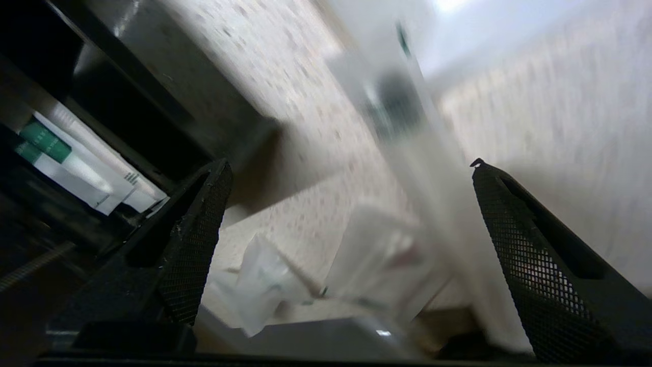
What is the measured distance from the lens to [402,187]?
16.5 centimetres

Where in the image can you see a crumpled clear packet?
[259, 276]

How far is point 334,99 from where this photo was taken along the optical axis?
0.149 meters

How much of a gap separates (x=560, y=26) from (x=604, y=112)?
0.035 meters

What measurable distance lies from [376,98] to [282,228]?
0.382 ft

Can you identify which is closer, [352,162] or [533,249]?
[533,249]

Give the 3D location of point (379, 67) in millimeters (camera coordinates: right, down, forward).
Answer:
(21, -46, 133)

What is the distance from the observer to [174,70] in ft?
0.571

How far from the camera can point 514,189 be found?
10.1 cm

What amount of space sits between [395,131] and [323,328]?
214 millimetres

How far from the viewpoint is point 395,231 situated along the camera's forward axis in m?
0.184

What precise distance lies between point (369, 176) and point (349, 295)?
11.3cm

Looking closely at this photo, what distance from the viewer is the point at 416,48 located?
0.124m

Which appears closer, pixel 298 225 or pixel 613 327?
pixel 613 327

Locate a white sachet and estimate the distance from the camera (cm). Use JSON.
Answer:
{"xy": [376, 255], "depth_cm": 20.0}

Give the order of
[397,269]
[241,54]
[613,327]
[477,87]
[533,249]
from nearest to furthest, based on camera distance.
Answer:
[613,327]
[533,249]
[477,87]
[241,54]
[397,269]

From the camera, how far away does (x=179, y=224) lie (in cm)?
8.5

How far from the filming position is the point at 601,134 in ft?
0.389

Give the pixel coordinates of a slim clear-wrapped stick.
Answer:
(417, 153)

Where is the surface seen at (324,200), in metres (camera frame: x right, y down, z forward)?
(-0.001, 0.010, 0.191)
